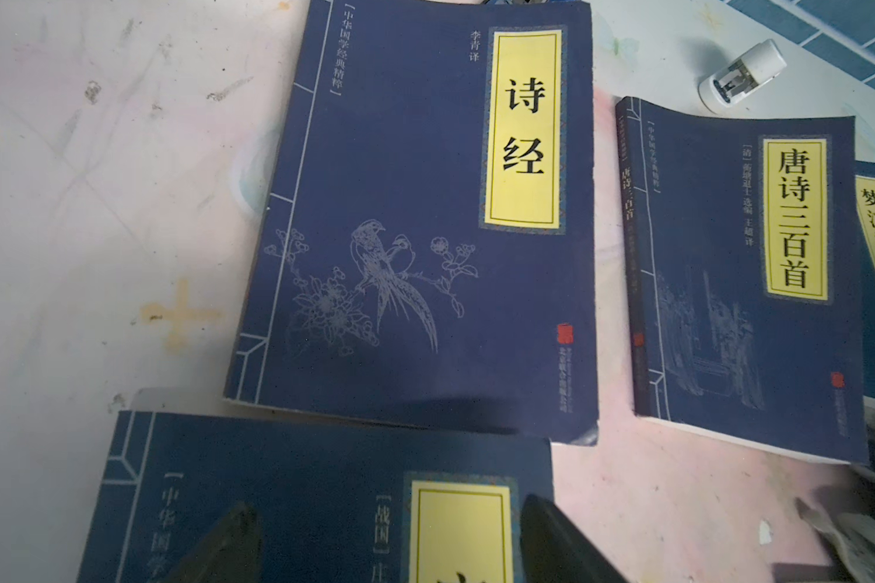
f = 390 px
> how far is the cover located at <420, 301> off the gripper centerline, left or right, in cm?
1 cm right
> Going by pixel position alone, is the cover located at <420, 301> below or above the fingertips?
above
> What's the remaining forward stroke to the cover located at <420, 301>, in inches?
3 in
